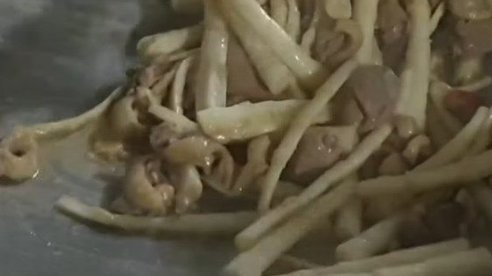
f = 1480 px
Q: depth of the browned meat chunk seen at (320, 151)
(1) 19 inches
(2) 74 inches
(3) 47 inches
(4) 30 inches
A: 1
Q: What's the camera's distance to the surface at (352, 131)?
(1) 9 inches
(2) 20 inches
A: 2
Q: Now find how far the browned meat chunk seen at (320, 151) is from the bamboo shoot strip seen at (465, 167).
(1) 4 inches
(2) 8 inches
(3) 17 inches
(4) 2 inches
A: 4
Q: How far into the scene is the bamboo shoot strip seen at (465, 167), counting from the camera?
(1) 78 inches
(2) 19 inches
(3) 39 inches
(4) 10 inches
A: 2
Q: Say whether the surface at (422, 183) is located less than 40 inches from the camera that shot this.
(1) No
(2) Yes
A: 2
